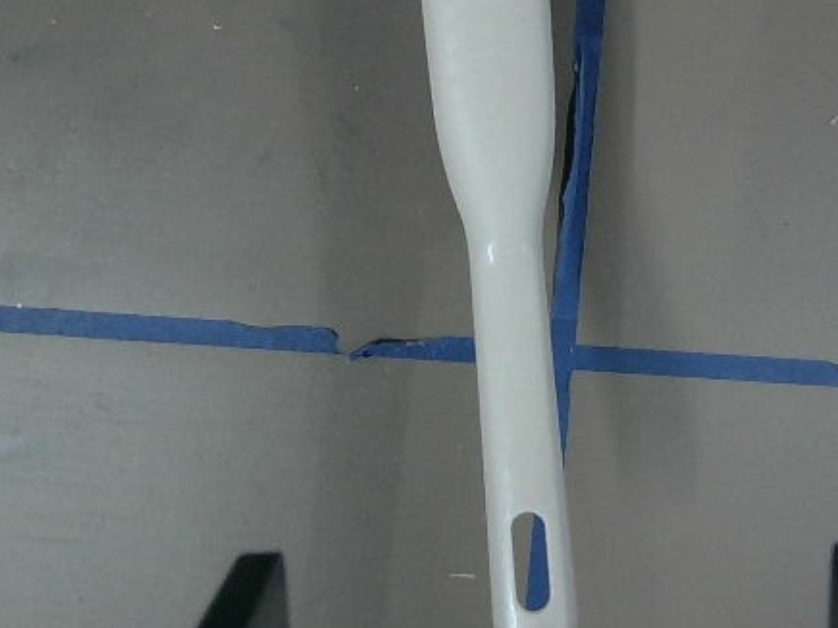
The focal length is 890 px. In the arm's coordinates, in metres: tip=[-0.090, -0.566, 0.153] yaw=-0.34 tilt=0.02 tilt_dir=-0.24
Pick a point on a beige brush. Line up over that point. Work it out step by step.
Beige brush: at (494, 72)
Spot straight below the gripper: (523, 415)
Gap right in the image ~ -0.006 m
Gap up in the image ~ 0.101 m
Image right, in the arm's axes = (cos(yaw), sin(yaw)) = (cos(-0.34), sin(-0.34)) = (0.943, -0.333)
Image up, in the arm's axes = (-sin(yaw), cos(yaw)) = (0.333, 0.943)
Move = gap right * image right + gap up * image up = -0.006 * (0.943, -0.333) + 0.101 * (0.333, 0.943) = (0.028, 0.097) m
Target = tip + move = (-0.090, -0.566) + (0.028, 0.097) = (-0.062, -0.469) m
Distance to move = sqrt(0.028**2 + 0.097**2) = 0.101 m
Lined up before moving (within 0.02 m)? 0.101 >= 0.02, so no
